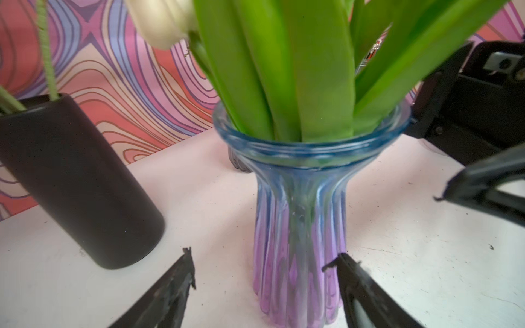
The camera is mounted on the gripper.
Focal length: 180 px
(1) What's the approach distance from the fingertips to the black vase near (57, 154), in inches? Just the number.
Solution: 3.9
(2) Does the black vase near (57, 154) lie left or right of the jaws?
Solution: left
